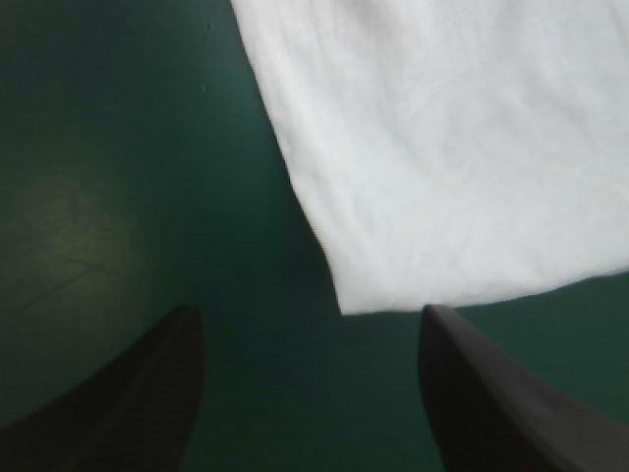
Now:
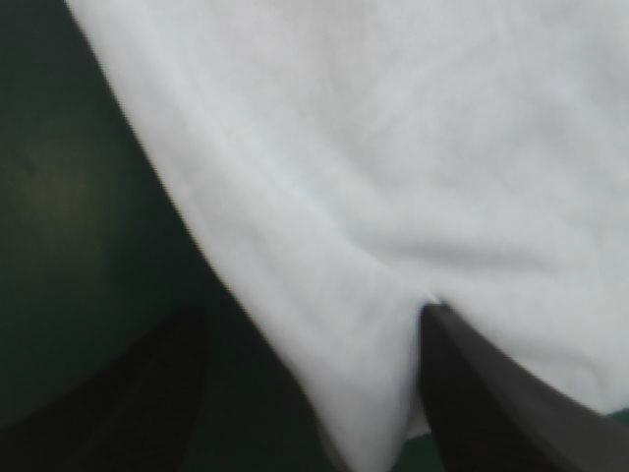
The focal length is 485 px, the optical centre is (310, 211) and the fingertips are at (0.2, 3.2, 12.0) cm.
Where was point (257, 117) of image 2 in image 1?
[341, 111]
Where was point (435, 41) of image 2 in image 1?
[440, 70]
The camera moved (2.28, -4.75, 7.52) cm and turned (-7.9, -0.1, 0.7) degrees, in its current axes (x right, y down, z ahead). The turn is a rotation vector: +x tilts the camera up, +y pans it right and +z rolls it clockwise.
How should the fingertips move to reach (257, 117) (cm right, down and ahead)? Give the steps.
Match in image 1: (341, 111)
Lens distortion: small
Without the rotation = (341, 111) rotated by (7.9, 0.1, -0.7) degrees = (341, 38)
Shift in x = 341 - 257 = 84 px
Pixels from centre = 341 - 310 = 31 px
Depth = (focal length * move right - pixels from centre * move ahead) / shift = (485 * 2.28 - 31 * 7.52) / 84 = (1105.8 - 233.12) / 84 = 872.68 / 84 = 10.4 cm
Right of the camera = (x - centre x) * depth / focal length = (257 - 310) * 10.4 / 485 = -1.1 cm
Down from the camera = (y - centre y) * depth / focal length = (117 - 211) * 10.4 / 485 = -2.0 cm
From the fingertips = (right, down, depth) - fingertips = (-1.1, -2.0, 10.4) - (0.2, 3.2, 12.0) = (-1.3, -5.2, -1.6) cm
Between the fingers? no
